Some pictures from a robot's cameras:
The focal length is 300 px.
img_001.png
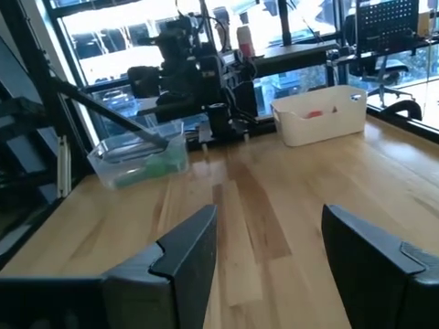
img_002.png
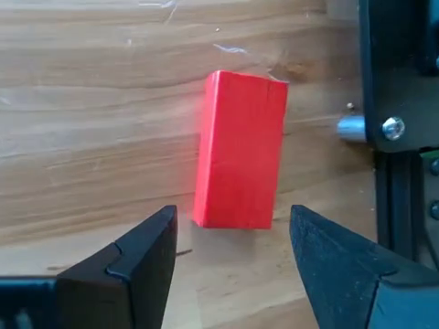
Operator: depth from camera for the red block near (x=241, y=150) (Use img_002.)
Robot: The camera depth at the red block near (x=241, y=150) is 11.7 centimeters.
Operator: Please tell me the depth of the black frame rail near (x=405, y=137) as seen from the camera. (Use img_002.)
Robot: The black frame rail near (x=405, y=137) is at a depth of 13.0 centimeters.
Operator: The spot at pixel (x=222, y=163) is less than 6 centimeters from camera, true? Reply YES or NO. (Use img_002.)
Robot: NO
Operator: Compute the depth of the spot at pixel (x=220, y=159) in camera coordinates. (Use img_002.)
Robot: Judging by eye, the spot at pixel (x=220, y=159) is 11.5 centimeters from the camera.
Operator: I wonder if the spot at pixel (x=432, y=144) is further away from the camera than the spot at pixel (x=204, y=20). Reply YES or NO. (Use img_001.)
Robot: NO
